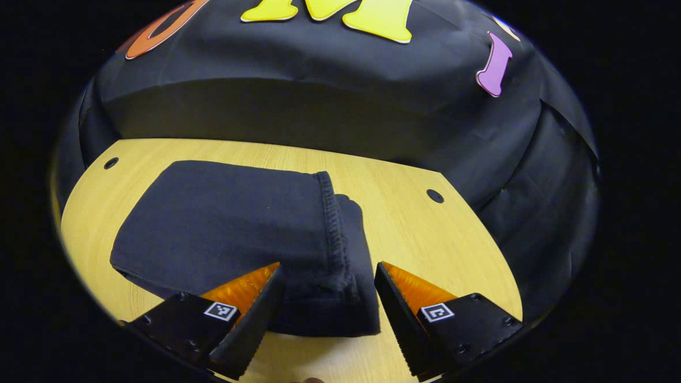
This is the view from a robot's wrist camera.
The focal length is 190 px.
The spot at column 320, row 81 lies at roughly 27.6 centimeters from the camera.
The z-distance from the camera to the spot at column 293, row 99 is 29.8 centimeters.
The spot at column 213, row 126 is at a depth of 30.5 centimeters.
The distance between the camera and the spot at column 384, row 120 comes out to 36.2 centimeters.
